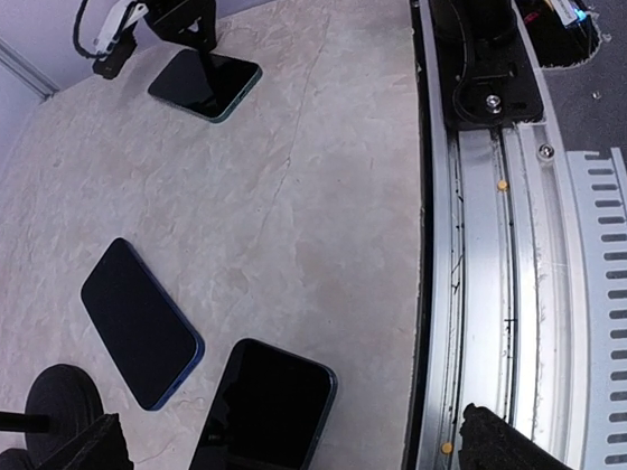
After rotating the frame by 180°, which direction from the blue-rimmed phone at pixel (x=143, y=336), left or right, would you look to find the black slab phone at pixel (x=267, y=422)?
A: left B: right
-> A: left
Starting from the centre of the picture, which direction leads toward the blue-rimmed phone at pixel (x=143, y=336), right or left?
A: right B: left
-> B: left
